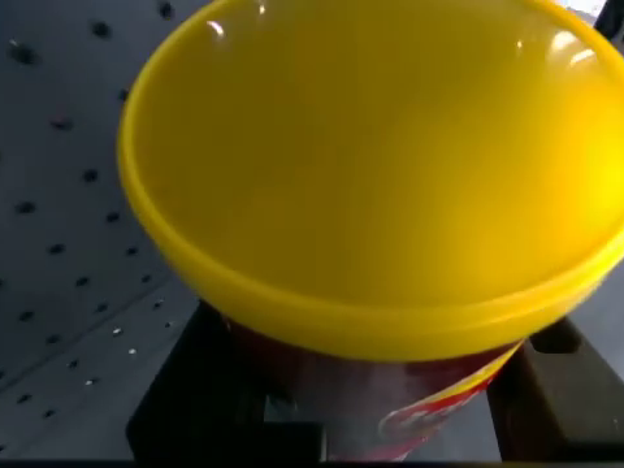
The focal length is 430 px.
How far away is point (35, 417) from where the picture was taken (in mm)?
244

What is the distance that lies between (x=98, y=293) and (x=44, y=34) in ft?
0.420

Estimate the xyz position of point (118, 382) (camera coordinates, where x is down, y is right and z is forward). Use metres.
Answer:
(0.092, -0.119, 0.267)

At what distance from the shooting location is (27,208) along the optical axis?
0.594ft

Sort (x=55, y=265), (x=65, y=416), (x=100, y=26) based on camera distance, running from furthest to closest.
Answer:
(x=65, y=416)
(x=55, y=265)
(x=100, y=26)

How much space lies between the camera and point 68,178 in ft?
0.607

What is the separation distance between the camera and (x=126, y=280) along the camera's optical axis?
238 millimetres

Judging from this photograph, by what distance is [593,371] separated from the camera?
7.3 centimetres

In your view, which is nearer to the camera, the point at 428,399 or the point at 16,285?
the point at 428,399

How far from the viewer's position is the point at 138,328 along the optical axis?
267mm

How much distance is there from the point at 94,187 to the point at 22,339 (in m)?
0.086

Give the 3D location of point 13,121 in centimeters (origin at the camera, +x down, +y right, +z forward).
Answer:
(-4.1, -10.8, 16.0)

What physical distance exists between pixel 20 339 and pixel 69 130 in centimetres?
10.9

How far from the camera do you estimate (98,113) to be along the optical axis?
0.585 ft

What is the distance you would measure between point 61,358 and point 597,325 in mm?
328

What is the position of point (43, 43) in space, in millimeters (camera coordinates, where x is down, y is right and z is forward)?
(-66, -93, 153)

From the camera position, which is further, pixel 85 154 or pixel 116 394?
pixel 116 394

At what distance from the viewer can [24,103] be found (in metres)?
0.159

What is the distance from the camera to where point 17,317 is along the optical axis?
0.670 feet

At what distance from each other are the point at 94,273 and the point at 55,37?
113mm

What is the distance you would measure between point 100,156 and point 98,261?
0.189ft

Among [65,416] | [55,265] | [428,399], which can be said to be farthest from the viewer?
[65,416]

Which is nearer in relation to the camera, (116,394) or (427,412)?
(427,412)
